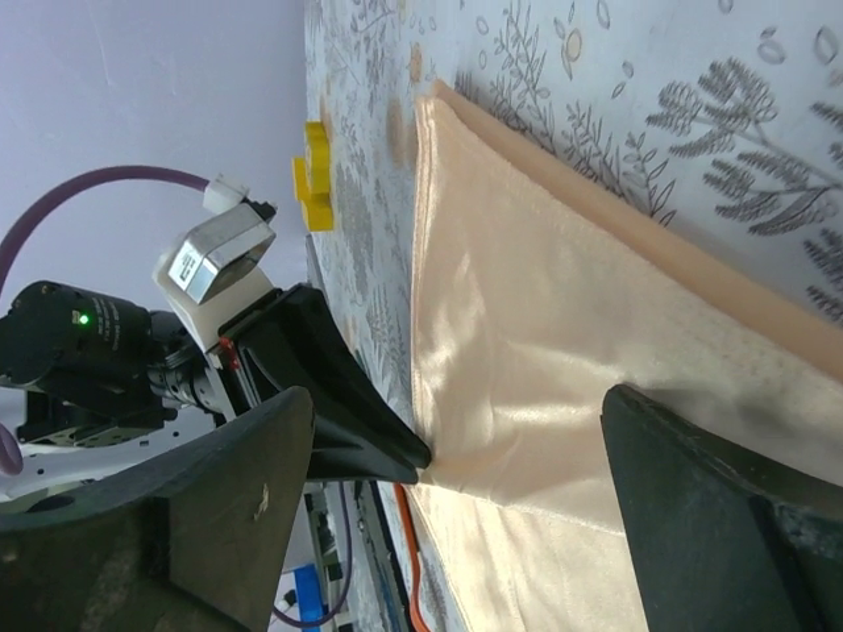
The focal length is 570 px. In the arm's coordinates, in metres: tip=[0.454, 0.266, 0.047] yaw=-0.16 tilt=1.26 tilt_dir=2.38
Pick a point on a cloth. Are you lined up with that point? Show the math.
Cloth: pixel (559, 310)
Spot straight below the gripper: (584, 371)
Gap right in the picture ≈ -0.014 m
Gap up in the picture ≈ 0.014 m
Picture right, in the arm's axes = (cos(yaw), sin(yaw)) = (cos(-0.16), sin(-0.16)) = (0.987, -0.159)
Picture up, in the arm's axes = (-sin(yaw), cos(yaw)) = (0.159, 0.987)
Move = gap right × picture right + gap up × picture up = -0.014 × (0.987, -0.159) + 0.014 × (0.159, 0.987) = (-0.012, 0.016) m
Goal = tip + move = (0.454, 0.266) + (-0.012, 0.016) = (0.442, 0.282) m
Distance to move = √((-0.012)² + 0.016²) = 0.02000 m
Lined up (within 0.02 m)? 0.02000 ≥ 0.02, so no
